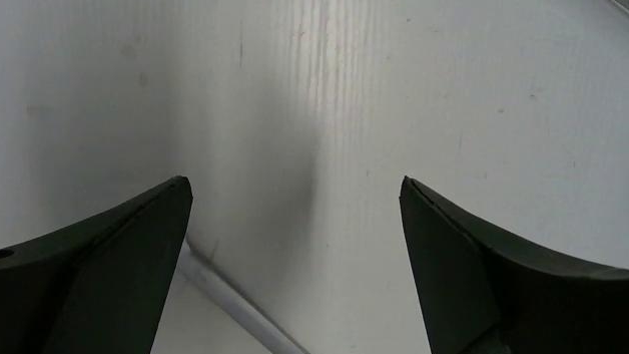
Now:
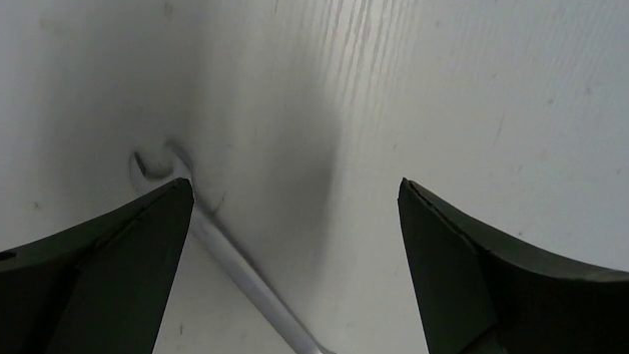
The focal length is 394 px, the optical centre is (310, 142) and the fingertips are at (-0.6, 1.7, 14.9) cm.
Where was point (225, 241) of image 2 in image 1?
[223, 284]
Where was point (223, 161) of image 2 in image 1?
[212, 210]
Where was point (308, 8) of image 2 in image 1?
[270, 62]
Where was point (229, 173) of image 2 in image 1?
[219, 220]
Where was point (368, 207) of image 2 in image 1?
[353, 232]
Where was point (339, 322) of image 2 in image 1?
[342, 345]
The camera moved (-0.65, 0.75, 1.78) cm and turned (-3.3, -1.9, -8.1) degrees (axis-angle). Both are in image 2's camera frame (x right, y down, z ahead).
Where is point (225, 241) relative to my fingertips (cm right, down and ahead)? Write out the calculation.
In image 1: (223, 284)
Lens distortion: small
With the camera's turn undone = (223, 284) rotated by (3.3, 1.9, 8.1) degrees = (221, 246)
Parallax in y = 246 − 241 = 5 px, too small to triangulate
Depth by eye ≈ 21.8 cm
Right of the camera = (x − centre x) × depth / focal length = (225 − 310) × 21.8 / 394 = -4.7 cm
Down from the camera = (y − centre y) × depth / focal length = (241 − 142) × 21.8 / 394 = 5.5 cm
From the fingertips = (right, down, depth) − fingertips = (-4.7, 5.5, 21.8) − (-0.6, 1.7, 14.9) = (-4.1, 3.8, 6.9) cm
Between the fingers? no
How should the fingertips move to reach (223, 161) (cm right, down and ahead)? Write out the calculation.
In image 1: (212, 210)
Lens distortion: small
With the camera's turn undone = (212, 210) rotated by (3.3, 1.9, 8.1) degrees = (220, 173)
Parallax in y = 173 − 161 = 12 px
Pixels from centre = 173 − 142 = 31 px
Depth = (focal length × move down − pixels from centre × move ahead) / parallax = (394 × 0.75 − 31 × 1.78) / 12 = (295.5 − 55.18) / 12 = 240.32 / 12 = 20.0 cm
Right of the camera = (x − centre x) × depth / focal length = (223 − 310) × 20.0 / 394 = -4.4 cm
Down from the camera = (y − centre y) × depth / focal length = (161 − 142) × 20.0 / 394 = 1.0 cm
From the fingertips = (right, down, depth) − fingertips = (-4.4, 1.0, 20.0) − (-0.6, 1.7, 14.9) = (-3.8, -0.7, 5.1) cm
Between the fingers? no
